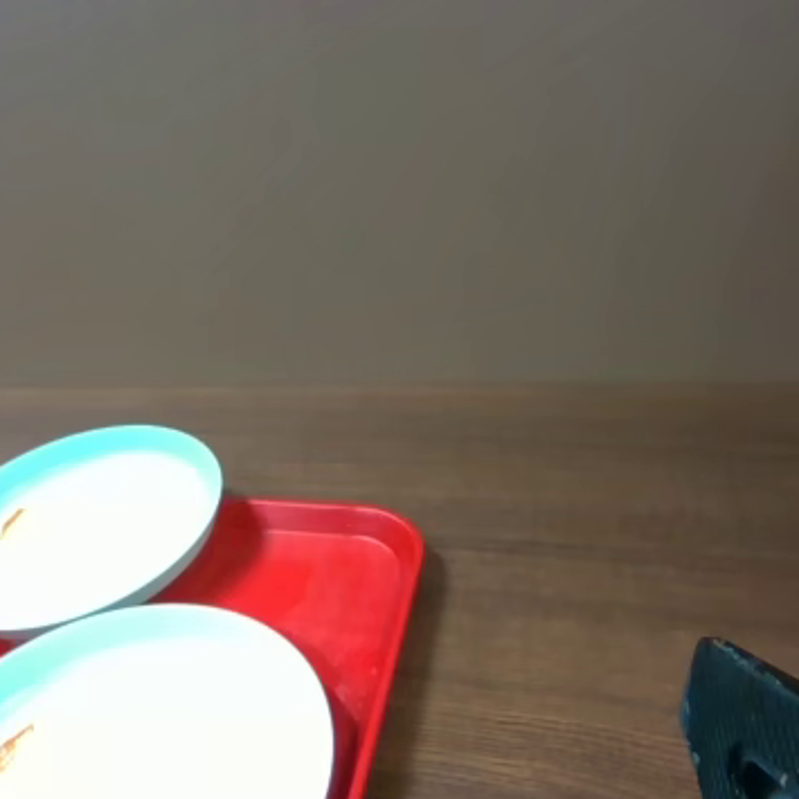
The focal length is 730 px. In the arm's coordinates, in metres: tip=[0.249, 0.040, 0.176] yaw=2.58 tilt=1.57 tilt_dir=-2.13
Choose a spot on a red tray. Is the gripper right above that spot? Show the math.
Red tray: at (307, 563)
Going straight down, the gripper lands: below the picture
Gap right in the picture: about -0.037 m
Gap up in the picture: about 0.265 m
Picture right, in the arm's axes = (cos(yaw), sin(yaw)) = (cos(2.58), sin(2.58)) = (-0.846, 0.533)
Picture up, in the arm's axes = (-sin(yaw), cos(yaw)) = (-0.533, -0.846)
Move = gap right * picture right + gap up * picture up = -0.037 * (-0.846, 0.533) + 0.265 * (-0.533, -0.846) = (-0.110, -0.244) m
Goal = tip + move = (0.249, 0.040) + (-0.110, -0.244) = (0.139, -0.204) m
Distance to move = sqrt((-0.110)^2 + (-0.244)^2) = 0.268 m
Lined up (within 0.02 m)? 0.268 >= 0.02, so no
